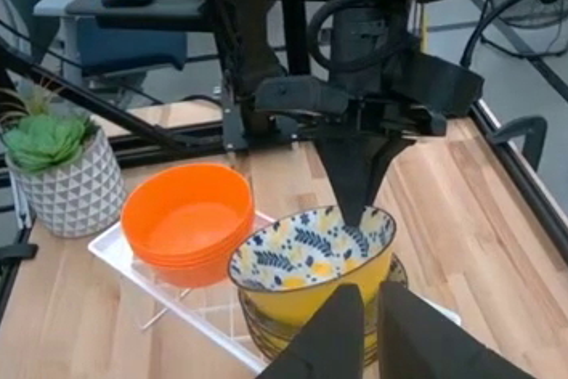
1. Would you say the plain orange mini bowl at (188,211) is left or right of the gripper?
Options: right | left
left
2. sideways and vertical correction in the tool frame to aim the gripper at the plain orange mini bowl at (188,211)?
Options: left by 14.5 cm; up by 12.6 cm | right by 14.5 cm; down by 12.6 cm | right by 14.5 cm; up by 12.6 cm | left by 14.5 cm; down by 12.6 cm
left by 14.5 cm; down by 12.6 cm
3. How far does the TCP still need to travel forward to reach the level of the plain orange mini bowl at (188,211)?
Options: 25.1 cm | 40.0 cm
40.0 cm
